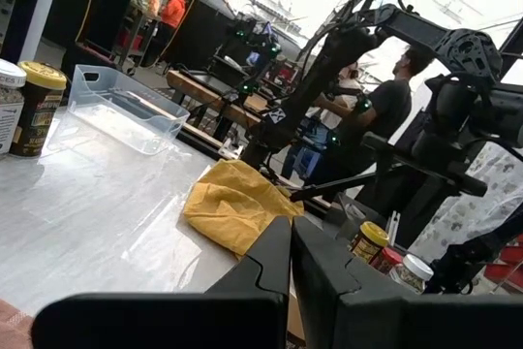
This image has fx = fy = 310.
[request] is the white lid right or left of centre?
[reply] Right
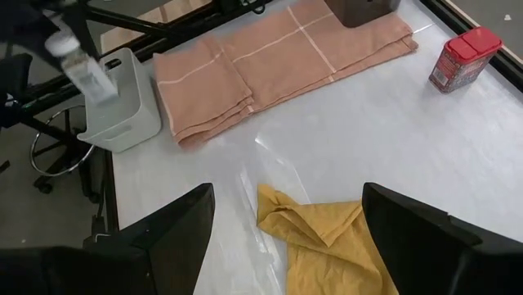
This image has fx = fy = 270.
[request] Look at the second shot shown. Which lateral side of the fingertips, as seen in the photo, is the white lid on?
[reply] Left
